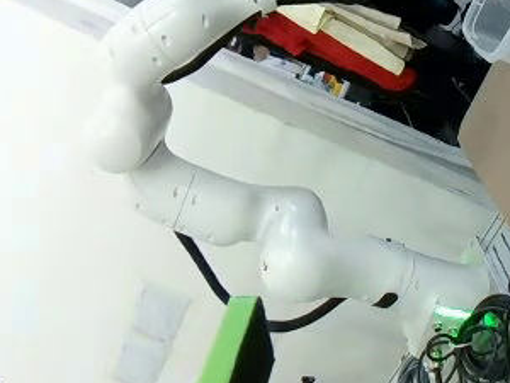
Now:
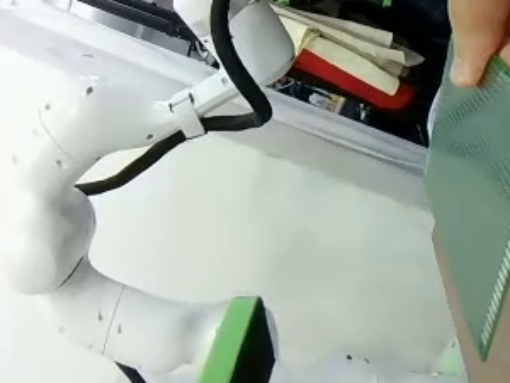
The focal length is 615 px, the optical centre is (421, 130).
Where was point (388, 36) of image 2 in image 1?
[396, 20]
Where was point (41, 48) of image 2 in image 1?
[75, 19]
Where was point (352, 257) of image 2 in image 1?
[357, 225]
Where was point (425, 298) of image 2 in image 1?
hidden
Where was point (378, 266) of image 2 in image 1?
[381, 234]
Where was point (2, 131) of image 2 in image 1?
[31, 97]
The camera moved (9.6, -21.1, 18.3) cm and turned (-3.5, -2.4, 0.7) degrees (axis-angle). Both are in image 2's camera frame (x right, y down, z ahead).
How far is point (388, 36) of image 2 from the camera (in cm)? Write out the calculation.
Same point in image 1: (396, 20)
Lens distortion: small
With the camera's turn undone = (396, 20) rotated by (3.5, 2.4, -0.7) degrees = (420, -19)
Shift in y = -19 - 36 = -55 px
Pixels from centre = -19 - 130 = -149 px
Depth = (focal length * move down - pixels from centre * move ahead) / shift = (615 * (-21.1) - (-149) * 18.3) / (-55) = (-12976.5 - (-2726.7)) / (-55) = -10249.8 / (-55) = 186.4 cm
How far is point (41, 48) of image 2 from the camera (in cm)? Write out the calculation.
Same point in image 1: (75, 19)
Lens distortion: too large to triangulate
Depth ~ 164.5 cm
